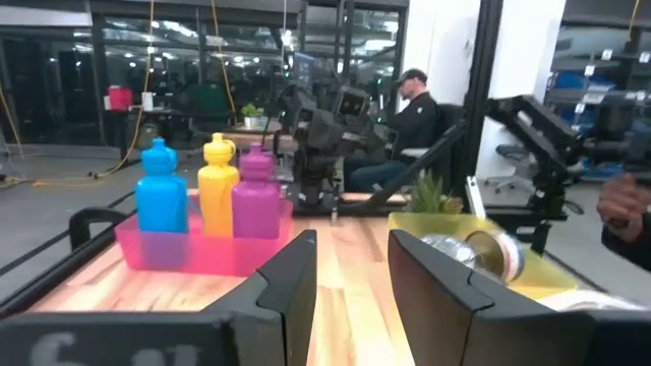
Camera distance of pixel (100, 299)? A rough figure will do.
0.4 meters
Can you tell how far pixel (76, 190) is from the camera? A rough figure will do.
3.3 meters
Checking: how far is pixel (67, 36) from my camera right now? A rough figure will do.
4.1 meters
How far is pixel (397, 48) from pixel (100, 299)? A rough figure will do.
4.2 meters
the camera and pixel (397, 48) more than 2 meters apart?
yes
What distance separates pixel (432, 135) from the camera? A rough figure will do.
2.4 meters
